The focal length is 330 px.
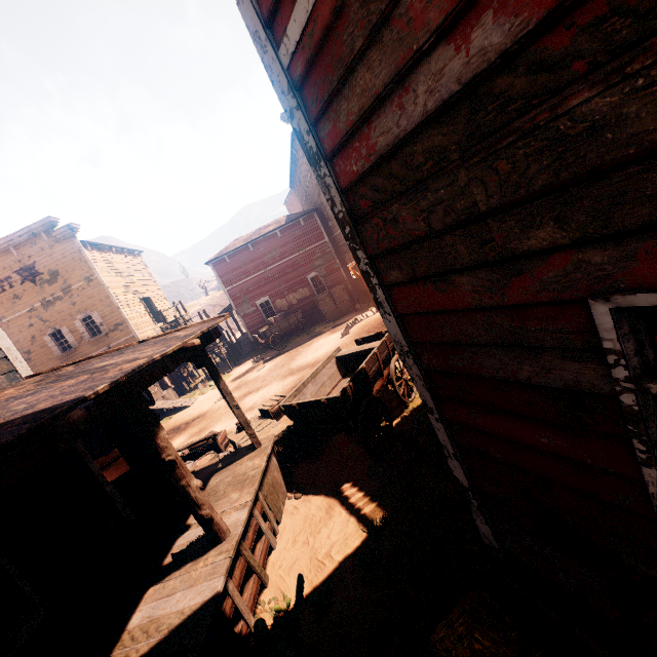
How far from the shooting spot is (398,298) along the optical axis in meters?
2.15

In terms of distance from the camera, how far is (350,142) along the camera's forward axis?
1.82 m

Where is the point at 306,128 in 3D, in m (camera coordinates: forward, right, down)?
(2.02, -0.14, -1.23)

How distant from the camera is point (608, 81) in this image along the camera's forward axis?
0.89m

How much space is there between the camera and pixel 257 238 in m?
22.2

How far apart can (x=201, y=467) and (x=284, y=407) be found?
8.06 ft

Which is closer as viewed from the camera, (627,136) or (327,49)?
(627,136)

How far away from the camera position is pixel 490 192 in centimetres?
130

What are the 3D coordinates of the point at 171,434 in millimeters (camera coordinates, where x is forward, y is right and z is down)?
(14719, -7014, 4761)

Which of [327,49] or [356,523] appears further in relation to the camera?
[356,523]

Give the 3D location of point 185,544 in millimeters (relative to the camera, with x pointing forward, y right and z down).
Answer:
(4988, -2175, 3281)

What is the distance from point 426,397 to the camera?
242 centimetres

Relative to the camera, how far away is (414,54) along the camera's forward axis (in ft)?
4.19

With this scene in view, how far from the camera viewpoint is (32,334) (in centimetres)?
1975

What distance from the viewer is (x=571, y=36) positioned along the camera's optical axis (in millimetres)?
917

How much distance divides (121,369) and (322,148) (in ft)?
11.0

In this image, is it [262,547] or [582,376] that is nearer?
[582,376]

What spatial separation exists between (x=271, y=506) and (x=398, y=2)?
660cm

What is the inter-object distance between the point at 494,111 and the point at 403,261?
34.1 inches

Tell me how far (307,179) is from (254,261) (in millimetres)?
6641

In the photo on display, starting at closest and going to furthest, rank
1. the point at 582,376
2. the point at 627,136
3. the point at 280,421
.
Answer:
the point at 627,136
the point at 582,376
the point at 280,421

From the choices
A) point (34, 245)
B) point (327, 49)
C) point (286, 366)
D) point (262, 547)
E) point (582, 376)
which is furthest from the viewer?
point (34, 245)

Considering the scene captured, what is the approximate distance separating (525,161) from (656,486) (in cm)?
136
